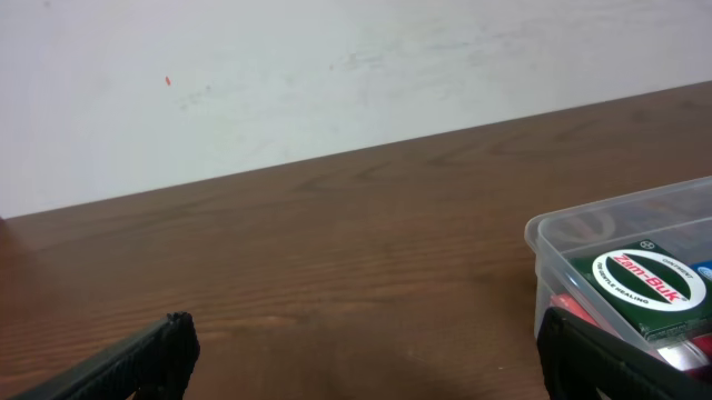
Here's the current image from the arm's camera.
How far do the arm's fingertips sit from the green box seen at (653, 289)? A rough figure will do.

around 8 inches

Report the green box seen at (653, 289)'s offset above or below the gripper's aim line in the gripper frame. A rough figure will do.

down: 3 inches

